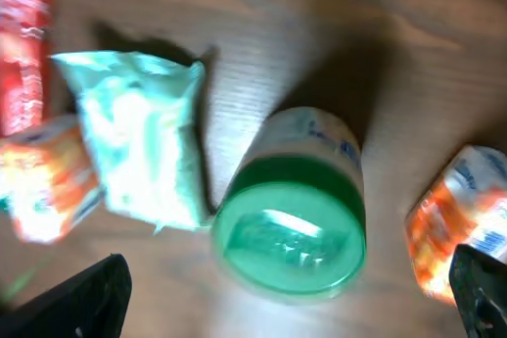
- sideways and vertical correction to aim the gripper at the pale green packet seen at (134, 88)? In mm, please.
- Left: 85 millimeters, up: 33 millimeters
- How far should you strafe to line up with the green lid seen at (289, 231)? In mm, please.
- Right: 3 millimeters
- My fingers vs the orange packet seen at (49, 176): how far apart, left to right? In mm, please.
- Left: 142 millimeters
